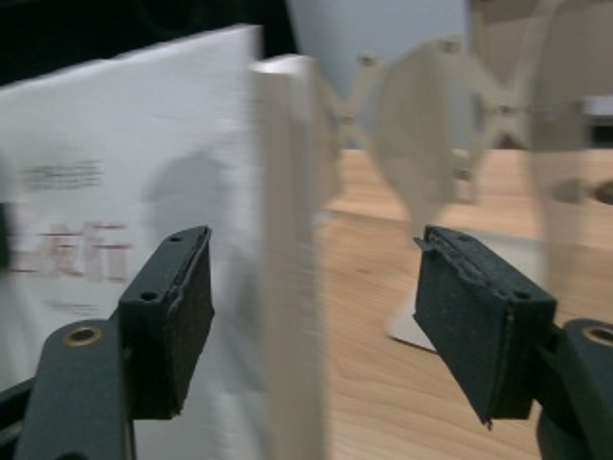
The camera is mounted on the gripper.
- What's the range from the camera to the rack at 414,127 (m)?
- Roughly 0.292 metres.
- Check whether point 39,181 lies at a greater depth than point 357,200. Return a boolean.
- False
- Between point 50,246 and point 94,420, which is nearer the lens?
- Point 94,420.
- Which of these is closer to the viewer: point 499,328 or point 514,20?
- Point 499,328.
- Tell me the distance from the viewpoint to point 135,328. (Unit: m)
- Roughly 0.065 metres.
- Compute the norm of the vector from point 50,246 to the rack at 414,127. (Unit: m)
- Roughly 0.235 metres.
